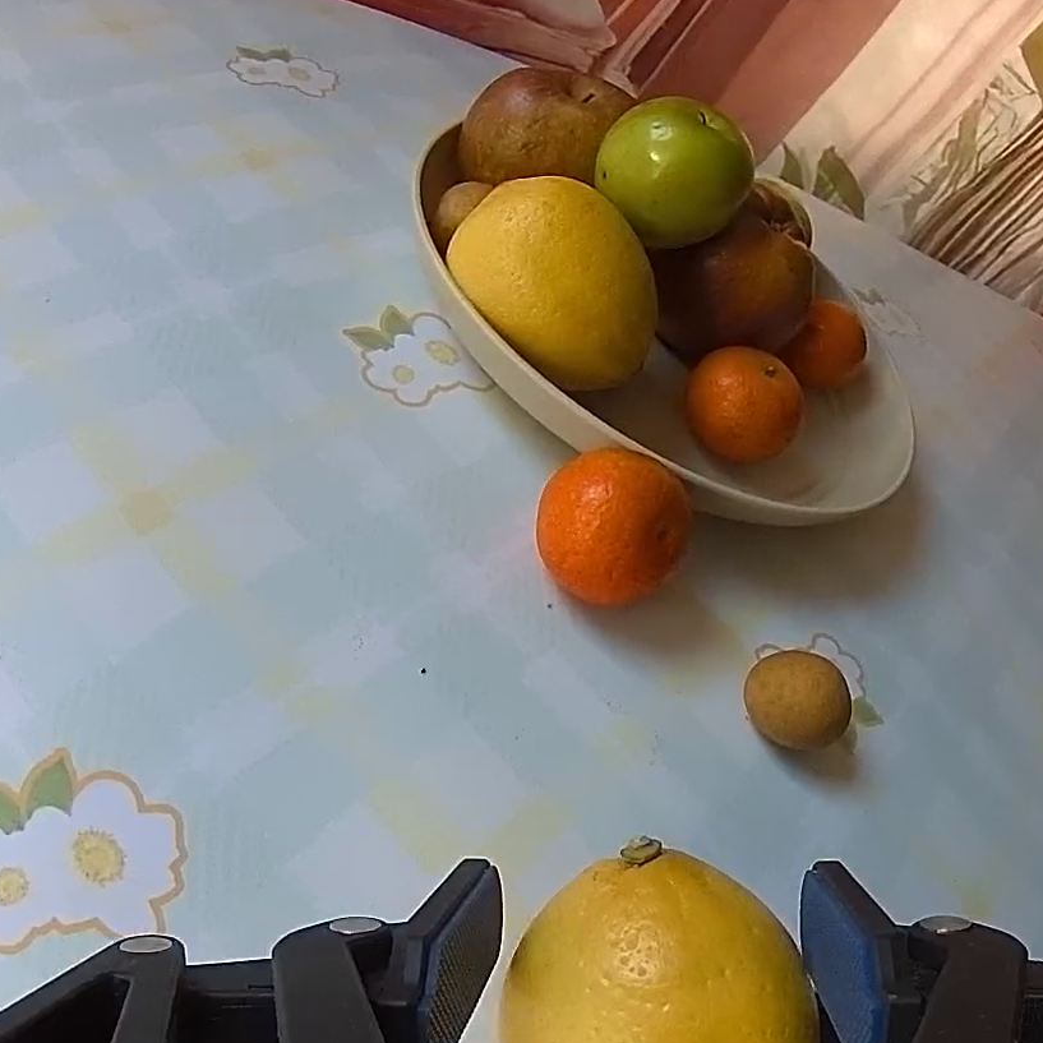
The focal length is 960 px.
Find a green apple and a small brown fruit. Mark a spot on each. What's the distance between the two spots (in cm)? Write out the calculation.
Green apple: at (675, 165), depth: about 24.0 cm
Small brown fruit: at (795, 695), depth: about 23.6 cm
Gap across the image: about 14.8 cm
Depth gap = 24.0 - 23.6 = 0.4 cm
Distance = sqrt(gap across the image^2 + depth gap^2) = sqrt(14.8^2 + 0.4^2) = 14.8 cm
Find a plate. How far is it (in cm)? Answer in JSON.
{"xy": [853, 452], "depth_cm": 32.6}
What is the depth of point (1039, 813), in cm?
30.2
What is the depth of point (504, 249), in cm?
22.6
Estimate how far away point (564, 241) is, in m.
0.227
